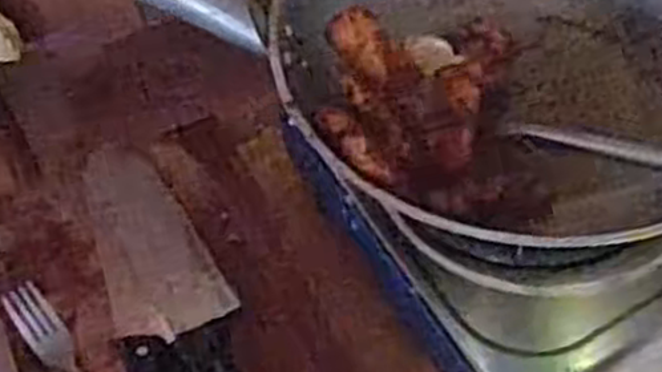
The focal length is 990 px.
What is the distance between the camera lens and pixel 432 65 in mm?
646

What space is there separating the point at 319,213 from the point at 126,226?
5.58 inches

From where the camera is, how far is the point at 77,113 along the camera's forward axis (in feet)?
3.389

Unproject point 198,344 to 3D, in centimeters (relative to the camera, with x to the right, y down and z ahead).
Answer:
(-8.6, 10.5, 67.8)

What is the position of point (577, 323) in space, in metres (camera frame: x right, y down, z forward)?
(0.180, 0.101, 0.716)

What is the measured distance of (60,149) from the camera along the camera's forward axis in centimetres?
105.6

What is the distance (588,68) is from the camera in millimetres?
731

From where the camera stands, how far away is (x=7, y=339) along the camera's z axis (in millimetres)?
699

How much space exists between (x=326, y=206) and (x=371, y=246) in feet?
0.228

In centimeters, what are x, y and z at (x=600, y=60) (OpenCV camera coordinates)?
(20.3, -9.5, 72.9)

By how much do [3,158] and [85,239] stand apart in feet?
1.155

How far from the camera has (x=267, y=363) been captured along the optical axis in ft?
2.241

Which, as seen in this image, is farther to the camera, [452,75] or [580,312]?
[580,312]

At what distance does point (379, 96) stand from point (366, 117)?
0.061 feet

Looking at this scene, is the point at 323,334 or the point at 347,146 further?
the point at 323,334

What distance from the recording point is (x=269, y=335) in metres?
0.698

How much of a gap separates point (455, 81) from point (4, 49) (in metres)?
0.483

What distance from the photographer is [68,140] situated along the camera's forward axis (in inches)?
41.51

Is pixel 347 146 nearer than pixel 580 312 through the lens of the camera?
Yes

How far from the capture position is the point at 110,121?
1050 millimetres

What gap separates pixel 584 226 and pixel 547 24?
188mm
